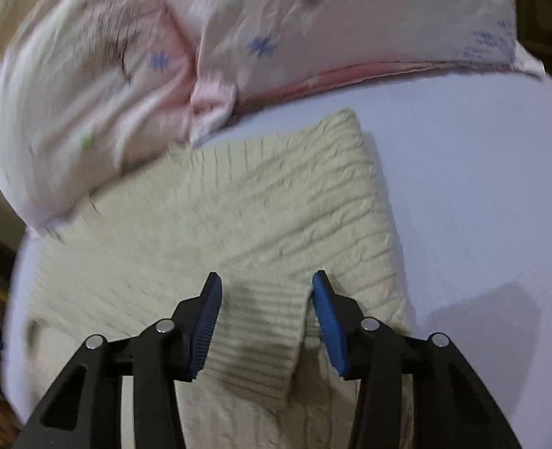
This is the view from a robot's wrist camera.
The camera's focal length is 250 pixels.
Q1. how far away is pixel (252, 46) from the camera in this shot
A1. About 197 millimetres.

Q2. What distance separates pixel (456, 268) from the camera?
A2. About 119 millimetres.

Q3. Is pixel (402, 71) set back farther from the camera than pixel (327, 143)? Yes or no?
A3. Yes.

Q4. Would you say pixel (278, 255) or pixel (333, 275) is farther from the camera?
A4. Pixel (278, 255).

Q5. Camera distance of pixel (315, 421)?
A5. About 91 millimetres.

